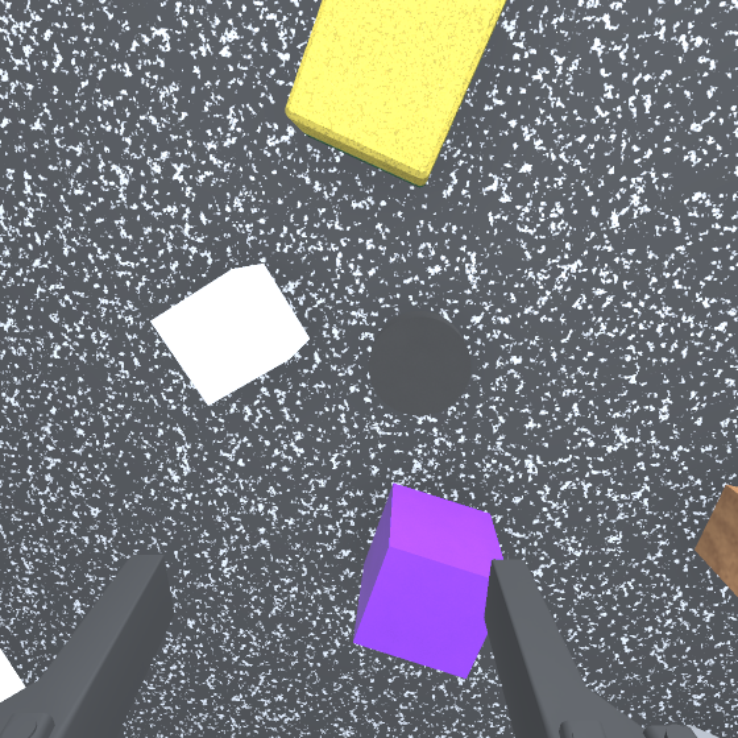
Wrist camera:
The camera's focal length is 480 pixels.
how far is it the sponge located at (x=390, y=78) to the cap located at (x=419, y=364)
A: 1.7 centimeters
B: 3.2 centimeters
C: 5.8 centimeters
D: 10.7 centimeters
D
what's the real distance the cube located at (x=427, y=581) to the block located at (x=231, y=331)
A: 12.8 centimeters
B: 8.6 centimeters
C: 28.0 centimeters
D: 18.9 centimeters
A
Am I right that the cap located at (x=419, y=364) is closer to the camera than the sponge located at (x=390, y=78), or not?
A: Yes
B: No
B
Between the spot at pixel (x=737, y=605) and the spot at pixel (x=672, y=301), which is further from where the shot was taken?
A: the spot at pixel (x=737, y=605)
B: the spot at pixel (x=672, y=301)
A
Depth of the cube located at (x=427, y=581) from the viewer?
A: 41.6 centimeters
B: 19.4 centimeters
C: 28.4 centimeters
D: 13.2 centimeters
B
